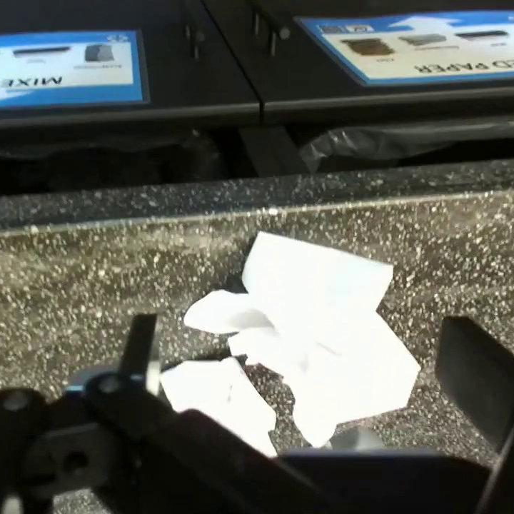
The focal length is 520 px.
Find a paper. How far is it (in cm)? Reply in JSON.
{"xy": [327, 343], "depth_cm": 27.3}
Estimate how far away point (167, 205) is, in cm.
28.5
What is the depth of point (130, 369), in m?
0.126
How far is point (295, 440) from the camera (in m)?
0.415
